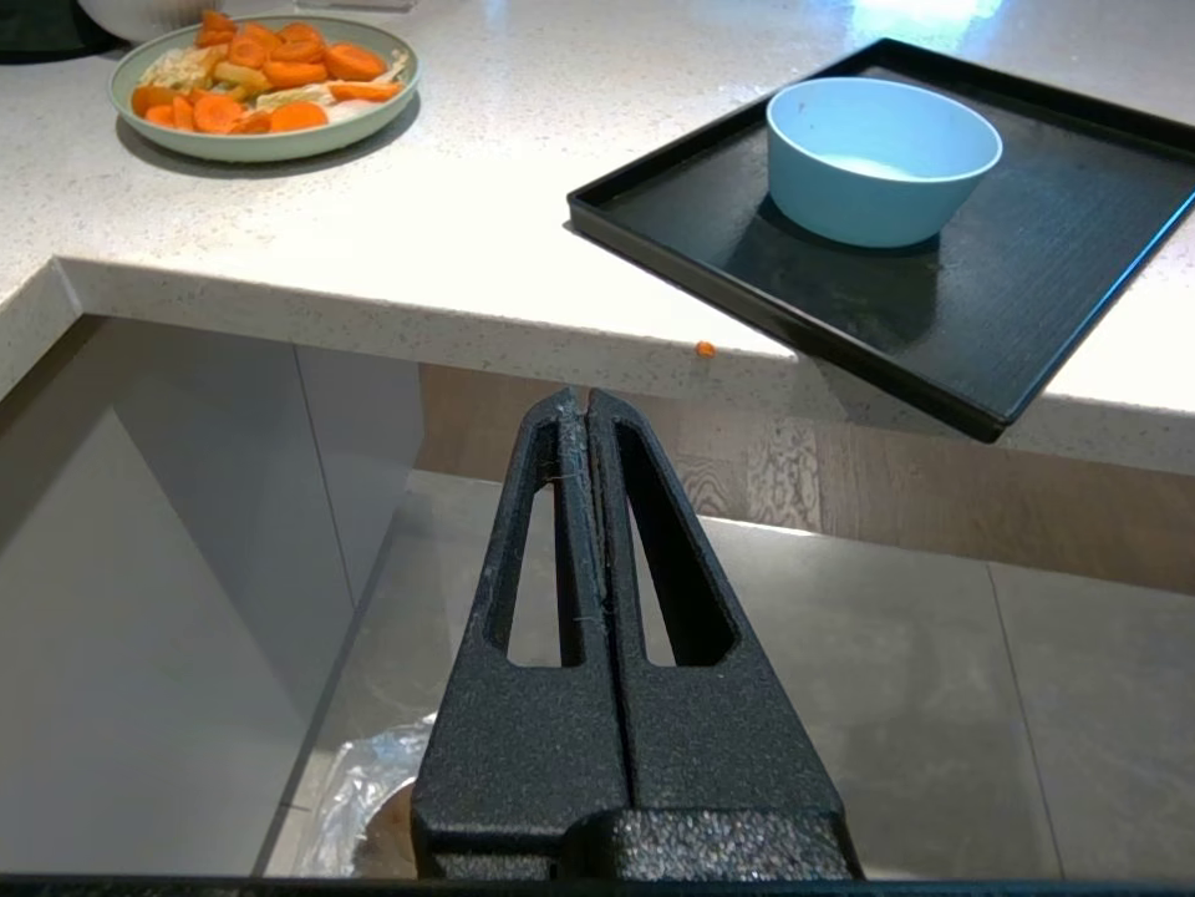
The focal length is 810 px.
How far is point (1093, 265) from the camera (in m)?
0.418
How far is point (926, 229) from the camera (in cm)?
41.7
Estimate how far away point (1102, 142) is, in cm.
51.3
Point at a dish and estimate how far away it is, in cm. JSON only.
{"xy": [880, 155], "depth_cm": 47.4}
